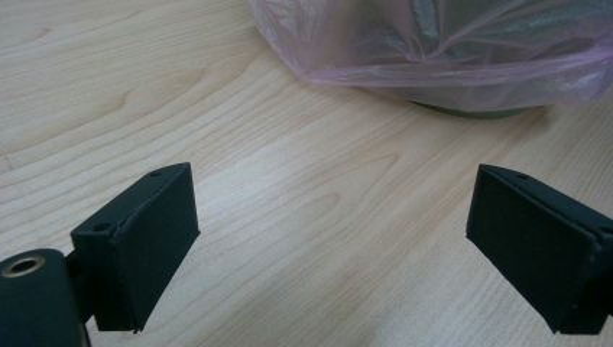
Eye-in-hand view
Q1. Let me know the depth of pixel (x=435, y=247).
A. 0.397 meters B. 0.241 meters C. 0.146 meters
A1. C

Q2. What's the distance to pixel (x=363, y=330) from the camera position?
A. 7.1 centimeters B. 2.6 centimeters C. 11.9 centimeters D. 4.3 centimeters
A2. C

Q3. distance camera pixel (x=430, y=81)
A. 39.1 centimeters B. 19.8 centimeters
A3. B

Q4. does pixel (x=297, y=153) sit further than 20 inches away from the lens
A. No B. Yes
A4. A

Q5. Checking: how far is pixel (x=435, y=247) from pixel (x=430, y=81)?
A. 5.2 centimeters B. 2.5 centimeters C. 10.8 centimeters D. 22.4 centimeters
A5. C

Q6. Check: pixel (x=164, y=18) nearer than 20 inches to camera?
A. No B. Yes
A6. B

